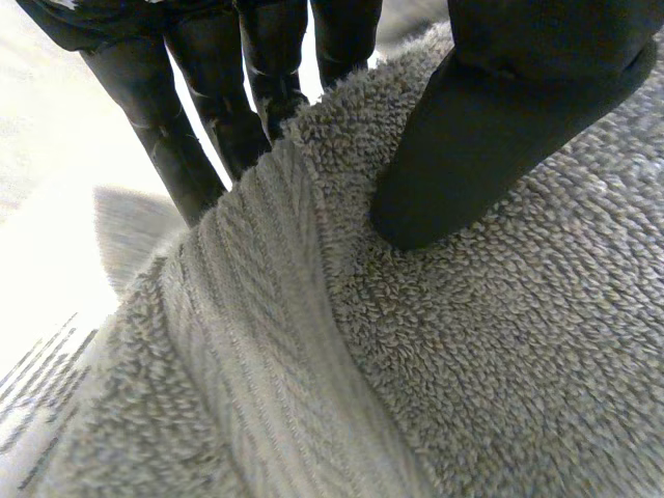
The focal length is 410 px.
camera-to-spot at pixel (20,227) distance (mm): 463
depth of the spot at pixel (11,238) (mm): 458
viewer distance to the spot at pixel (80,166) (mm): 485
the spot at pixel (117,134) camera depth (mm): 486
the spot at pixel (9,110) range from camera (mm): 453
Euclidean distance the spot at pixel (9,110) to the spot at pixel (25,18) (mm): 101
direct distance the spot at pixel (20,227)–the spot at pixel (80,166) (mm): 96
